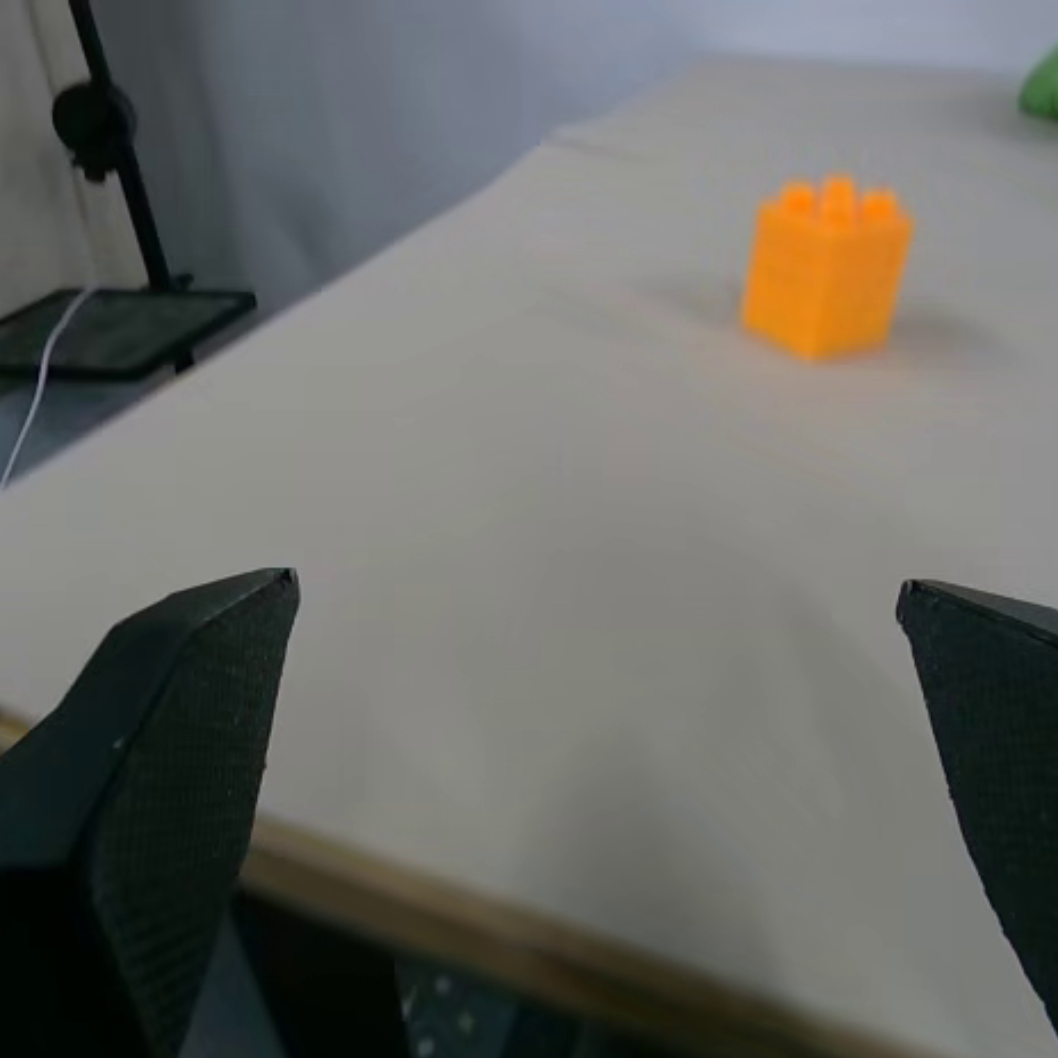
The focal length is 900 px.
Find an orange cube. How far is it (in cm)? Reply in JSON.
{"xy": [831, 249], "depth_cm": 24.9}
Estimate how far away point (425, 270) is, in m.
0.336
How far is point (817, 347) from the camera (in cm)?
26.1
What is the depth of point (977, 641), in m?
0.086
